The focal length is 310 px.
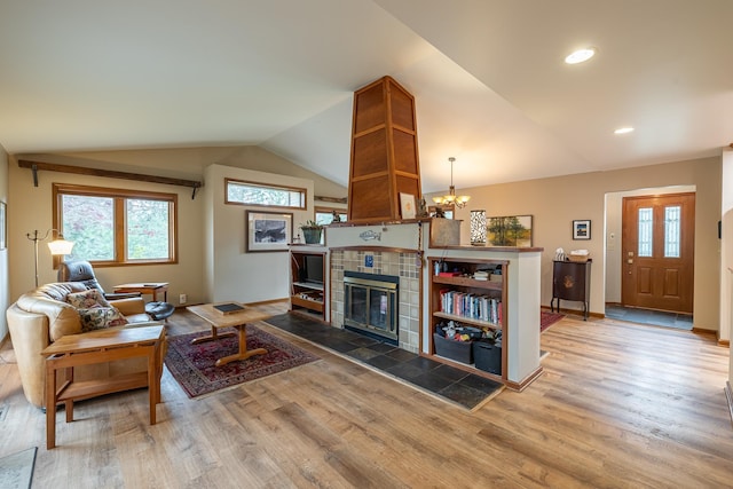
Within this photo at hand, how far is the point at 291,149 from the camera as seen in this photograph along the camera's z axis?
6.66m

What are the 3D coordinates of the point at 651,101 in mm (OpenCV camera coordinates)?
(2639, -1328, 2912)

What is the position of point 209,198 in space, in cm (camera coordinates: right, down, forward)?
(-297, -86, 592)

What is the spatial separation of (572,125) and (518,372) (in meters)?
2.80

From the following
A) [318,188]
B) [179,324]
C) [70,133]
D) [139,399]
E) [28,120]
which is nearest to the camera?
[139,399]

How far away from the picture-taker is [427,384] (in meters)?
2.90

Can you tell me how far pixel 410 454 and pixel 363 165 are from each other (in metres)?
3.37

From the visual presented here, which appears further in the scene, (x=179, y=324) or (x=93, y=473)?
(x=179, y=324)

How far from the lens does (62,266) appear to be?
13.6 ft

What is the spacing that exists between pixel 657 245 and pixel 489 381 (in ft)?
17.5

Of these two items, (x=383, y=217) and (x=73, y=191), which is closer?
(x=383, y=217)

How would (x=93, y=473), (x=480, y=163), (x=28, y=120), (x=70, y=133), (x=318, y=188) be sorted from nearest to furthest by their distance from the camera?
(x=93, y=473)
(x=28, y=120)
(x=70, y=133)
(x=480, y=163)
(x=318, y=188)

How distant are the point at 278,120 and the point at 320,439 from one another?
4467 mm

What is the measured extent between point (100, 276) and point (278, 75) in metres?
4.51

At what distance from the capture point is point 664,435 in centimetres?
217

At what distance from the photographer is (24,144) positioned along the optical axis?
13.3 feet

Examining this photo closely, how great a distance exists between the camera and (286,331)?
4559 mm

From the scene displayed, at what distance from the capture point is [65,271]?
411 cm

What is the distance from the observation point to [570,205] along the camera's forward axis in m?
5.68

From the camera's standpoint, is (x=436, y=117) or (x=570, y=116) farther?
(x=436, y=117)

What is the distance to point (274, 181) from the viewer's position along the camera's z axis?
6.58 meters

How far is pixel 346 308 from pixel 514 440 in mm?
2852

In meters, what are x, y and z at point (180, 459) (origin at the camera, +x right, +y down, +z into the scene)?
(-1.14, 1.32, 1.93)
